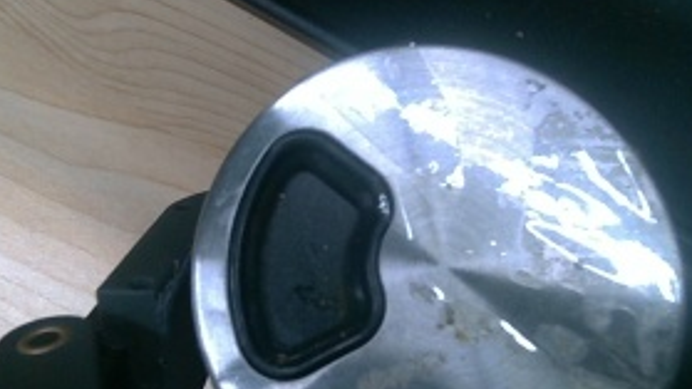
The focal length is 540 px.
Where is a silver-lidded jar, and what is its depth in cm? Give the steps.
Position in the image: (440, 286)
Opposite edges: (194, 265), (678, 265)
Size in the image = 678 − 194 = 484 px
Physical size ≈ 6.2 cm
Distance = focal length × physical size ÷ size in the image = 540 × 6.2 ÷ 484 = 6.9 cm
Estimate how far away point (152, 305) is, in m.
0.072
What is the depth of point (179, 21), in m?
0.216
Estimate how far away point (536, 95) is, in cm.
7.1
